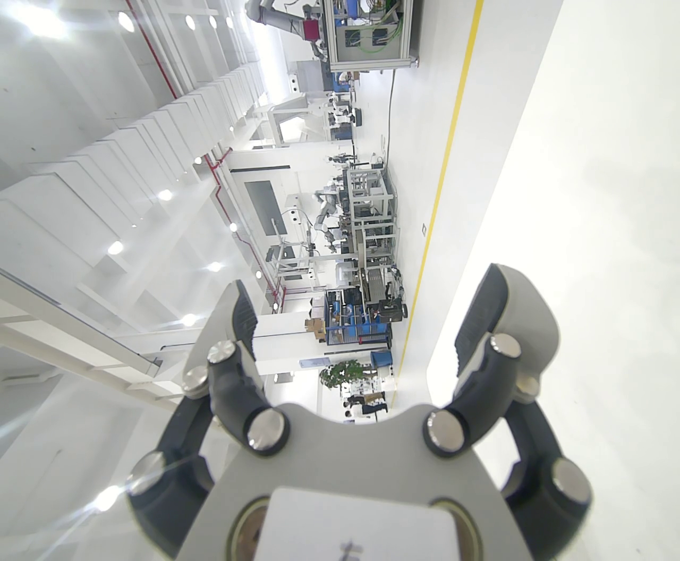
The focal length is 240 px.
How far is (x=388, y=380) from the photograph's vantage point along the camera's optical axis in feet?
19.253

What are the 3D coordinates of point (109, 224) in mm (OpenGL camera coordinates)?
(-2968, 439, -2800)

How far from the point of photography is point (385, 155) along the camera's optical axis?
164.50 inches

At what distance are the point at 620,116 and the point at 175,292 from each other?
565.6cm

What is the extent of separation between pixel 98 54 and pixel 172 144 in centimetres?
122.7

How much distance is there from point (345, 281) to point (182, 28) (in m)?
5.234

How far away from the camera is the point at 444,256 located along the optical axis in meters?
2.388

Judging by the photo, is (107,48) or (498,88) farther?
(107,48)

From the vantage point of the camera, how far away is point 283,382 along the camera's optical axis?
6.888m

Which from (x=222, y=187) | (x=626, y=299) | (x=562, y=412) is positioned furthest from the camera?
(x=222, y=187)

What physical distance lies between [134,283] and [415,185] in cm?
419.2

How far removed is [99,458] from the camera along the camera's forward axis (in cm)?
362.9

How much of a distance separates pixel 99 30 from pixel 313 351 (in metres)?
6.208

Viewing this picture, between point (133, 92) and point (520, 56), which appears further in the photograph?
point (133, 92)

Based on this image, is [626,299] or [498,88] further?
[498,88]

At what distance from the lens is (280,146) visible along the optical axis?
5.518 metres

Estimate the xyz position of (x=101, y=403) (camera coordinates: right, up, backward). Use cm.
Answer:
(-431.8, -236.0, -393.2)

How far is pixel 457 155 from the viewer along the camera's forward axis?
1953 mm

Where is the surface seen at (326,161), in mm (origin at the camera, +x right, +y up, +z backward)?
(-807, 2419, -5683)

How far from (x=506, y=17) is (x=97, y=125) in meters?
4.579

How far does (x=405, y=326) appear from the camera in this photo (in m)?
4.320

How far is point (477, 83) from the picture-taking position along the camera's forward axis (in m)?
1.594

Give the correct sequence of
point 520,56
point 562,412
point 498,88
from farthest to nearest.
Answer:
1. point 498,88
2. point 520,56
3. point 562,412
